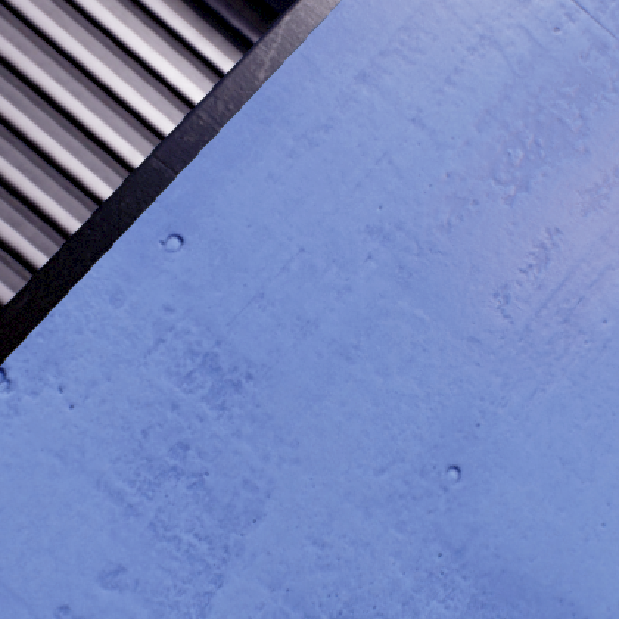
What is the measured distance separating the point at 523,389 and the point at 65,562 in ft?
3.68

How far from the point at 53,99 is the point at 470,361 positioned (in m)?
1.43

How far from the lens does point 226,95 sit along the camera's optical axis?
44.0 inches

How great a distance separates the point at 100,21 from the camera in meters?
1.43

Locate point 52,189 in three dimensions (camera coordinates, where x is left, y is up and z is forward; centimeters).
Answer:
(77, 37, 144)

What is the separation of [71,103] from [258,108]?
69cm

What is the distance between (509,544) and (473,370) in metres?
0.42

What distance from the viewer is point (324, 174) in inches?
44.7

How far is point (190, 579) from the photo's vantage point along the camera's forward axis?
1.15m

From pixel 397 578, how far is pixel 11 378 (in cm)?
100

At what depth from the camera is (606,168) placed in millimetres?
1157

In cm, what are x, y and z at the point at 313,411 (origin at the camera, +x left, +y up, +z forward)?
(-1, -24, 115)

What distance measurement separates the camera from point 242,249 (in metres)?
1.13

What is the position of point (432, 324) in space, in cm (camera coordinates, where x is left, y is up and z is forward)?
(-31, -3, 115)

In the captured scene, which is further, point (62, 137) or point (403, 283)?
point (62, 137)

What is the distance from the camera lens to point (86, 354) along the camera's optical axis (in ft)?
3.70

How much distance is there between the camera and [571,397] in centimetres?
117

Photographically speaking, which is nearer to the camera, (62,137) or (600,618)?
(600,618)

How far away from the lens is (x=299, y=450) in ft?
3.77

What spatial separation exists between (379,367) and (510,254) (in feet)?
1.44

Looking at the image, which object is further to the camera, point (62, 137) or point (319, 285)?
point (62, 137)
